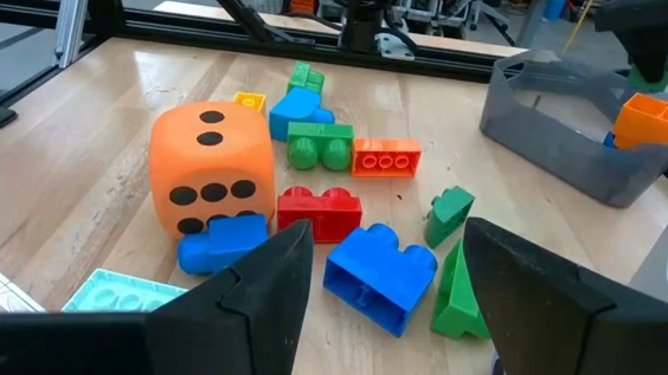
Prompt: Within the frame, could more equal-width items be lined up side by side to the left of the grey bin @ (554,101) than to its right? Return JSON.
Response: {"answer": "yes"}

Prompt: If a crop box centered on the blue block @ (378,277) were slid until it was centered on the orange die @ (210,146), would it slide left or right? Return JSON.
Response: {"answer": "left"}

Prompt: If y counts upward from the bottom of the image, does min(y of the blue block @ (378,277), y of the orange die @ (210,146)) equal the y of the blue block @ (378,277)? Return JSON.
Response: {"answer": "yes"}

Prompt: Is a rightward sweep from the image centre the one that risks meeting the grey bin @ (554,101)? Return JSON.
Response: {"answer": "yes"}

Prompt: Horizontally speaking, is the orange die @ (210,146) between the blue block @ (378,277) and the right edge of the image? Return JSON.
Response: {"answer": "no"}

